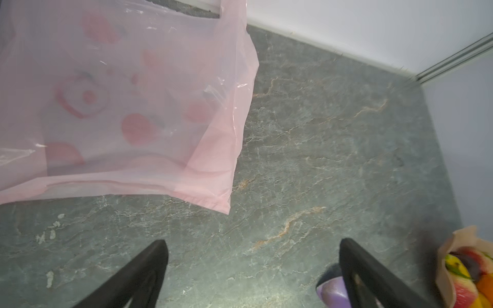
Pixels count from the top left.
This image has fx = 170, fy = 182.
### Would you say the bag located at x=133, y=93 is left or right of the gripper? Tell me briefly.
Left for the bag located at x=133, y=93.

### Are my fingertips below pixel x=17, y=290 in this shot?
No.

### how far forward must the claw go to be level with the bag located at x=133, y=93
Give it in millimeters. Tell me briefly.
Looks like 238 mm.

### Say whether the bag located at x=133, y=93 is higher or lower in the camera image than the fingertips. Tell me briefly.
In the camera image, the bag located at x=133, y=93 appears higher than the fingertips.

